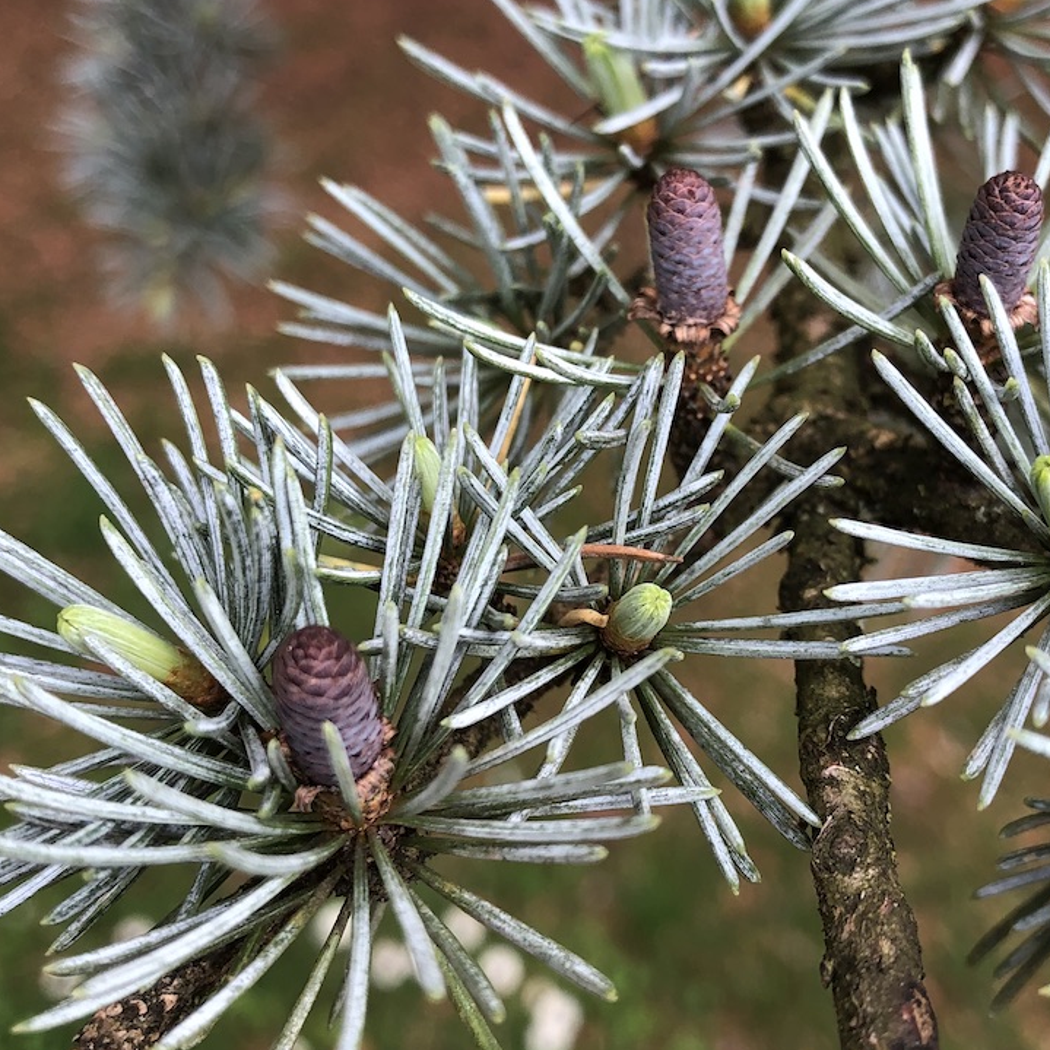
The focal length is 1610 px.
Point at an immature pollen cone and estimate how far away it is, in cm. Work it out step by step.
Position in the image: (687, 262)
Edge pixels: (678, 168), (694, 346)
Apparent span = sqrt((694 - 678)^2 + (346 - 168)^2) = 179 px
Actual span ≈ 1.4 cm
Distance = focal length * actual span / apparent span = 1610 * 1.4 / 179 = 12.6 cm
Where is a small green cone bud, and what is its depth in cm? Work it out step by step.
Position in the image: (140, 652)
Edge pixels: (60, 611), (224, 697)
Apparent span = sqrt((224 - 60)^2 + (697 - 611)^2) = 185 px
Actual span ≈ 1.2 cm
Distance = focal length * actual span / apparent span = 1610 * 1.2 / 185 = 10.4 cm
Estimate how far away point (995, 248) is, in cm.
11.8
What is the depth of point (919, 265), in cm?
13.2
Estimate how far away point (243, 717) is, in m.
0.112
